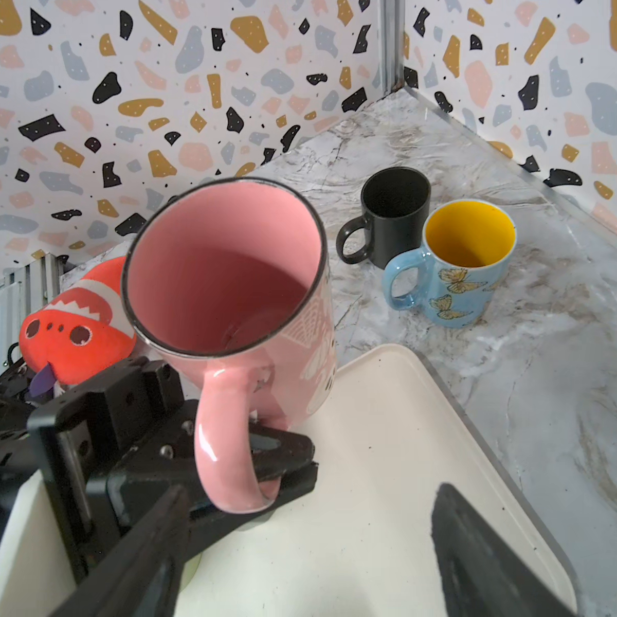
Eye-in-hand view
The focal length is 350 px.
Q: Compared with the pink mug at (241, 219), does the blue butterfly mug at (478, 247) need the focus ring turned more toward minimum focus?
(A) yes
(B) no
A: B
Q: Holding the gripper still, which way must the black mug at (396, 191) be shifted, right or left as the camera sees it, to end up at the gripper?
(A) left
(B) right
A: A
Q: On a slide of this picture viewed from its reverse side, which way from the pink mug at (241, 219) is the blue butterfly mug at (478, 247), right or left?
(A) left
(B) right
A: A
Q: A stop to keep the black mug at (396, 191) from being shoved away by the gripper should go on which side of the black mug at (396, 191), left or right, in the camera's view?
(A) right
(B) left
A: A
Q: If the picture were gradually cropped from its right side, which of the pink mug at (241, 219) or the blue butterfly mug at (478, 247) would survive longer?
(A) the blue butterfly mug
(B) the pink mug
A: B
